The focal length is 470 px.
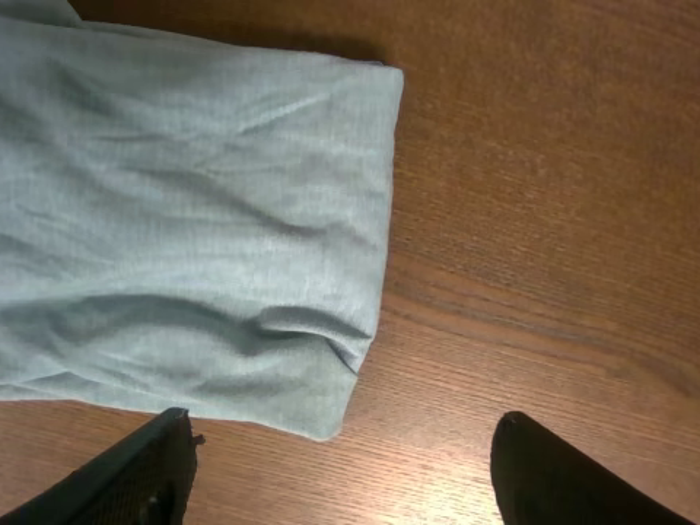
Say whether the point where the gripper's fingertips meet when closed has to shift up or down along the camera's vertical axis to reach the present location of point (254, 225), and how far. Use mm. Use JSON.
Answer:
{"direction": "up", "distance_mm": 52}

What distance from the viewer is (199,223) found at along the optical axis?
0.222 m

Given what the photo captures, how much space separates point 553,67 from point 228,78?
15.7cm

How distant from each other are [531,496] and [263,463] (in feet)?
0.606

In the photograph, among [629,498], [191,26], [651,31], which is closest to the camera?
[629,498]

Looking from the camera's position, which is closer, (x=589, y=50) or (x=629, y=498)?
(x=629, y=498)

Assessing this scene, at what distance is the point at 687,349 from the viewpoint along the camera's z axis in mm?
254

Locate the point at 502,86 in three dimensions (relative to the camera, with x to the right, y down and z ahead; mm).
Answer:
(74, -86, 231)

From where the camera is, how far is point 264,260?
22.6 centimetres

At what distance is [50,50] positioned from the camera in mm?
208

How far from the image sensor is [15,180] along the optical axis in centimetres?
21.2

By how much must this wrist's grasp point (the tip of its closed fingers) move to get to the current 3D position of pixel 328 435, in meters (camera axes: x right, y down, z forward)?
(-0.009, 0.052, 0.143)

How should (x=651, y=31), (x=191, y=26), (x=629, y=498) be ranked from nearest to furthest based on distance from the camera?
(x=629, y=498) < (x=191, y=26) < (x=651, y=31)

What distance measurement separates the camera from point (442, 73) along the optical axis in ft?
0.745

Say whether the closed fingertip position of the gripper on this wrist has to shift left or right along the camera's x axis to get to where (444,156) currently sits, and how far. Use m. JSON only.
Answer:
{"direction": "right", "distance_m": 0.047}

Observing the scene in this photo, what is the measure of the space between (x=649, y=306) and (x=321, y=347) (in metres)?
0.173

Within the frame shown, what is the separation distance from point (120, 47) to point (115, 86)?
17 millimetres

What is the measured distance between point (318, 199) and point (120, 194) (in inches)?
3.62

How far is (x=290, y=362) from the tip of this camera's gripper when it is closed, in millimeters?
141

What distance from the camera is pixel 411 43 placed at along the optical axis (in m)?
0.224

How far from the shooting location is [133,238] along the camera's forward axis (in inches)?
8.62

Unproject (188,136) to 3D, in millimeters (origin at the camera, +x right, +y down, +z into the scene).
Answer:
(-74, -58, 215)

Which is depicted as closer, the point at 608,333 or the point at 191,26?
the point at 191,26

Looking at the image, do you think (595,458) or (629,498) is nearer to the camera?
(629,498)

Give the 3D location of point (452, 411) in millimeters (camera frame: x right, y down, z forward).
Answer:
(53, 77, 244)

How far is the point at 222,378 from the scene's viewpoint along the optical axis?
0.752 feet

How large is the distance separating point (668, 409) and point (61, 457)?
31.4 centimetres
